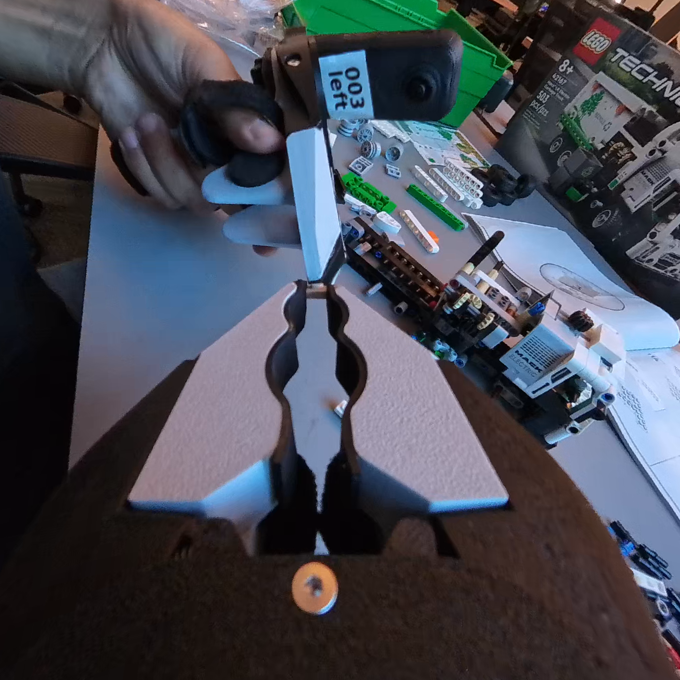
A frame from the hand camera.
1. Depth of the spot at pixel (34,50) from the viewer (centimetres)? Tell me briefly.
Somewhere near 19.5 cm.
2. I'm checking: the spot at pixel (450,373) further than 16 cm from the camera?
No
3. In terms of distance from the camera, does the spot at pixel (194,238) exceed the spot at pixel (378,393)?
Yes
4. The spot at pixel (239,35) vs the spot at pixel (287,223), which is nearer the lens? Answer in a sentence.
It's the spot at pixel (287,223).
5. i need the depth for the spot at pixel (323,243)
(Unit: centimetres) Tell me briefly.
Somewhere near 14.8 cm.
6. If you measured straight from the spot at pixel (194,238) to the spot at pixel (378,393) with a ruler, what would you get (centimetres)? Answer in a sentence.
My estimate is 20.7 cm.
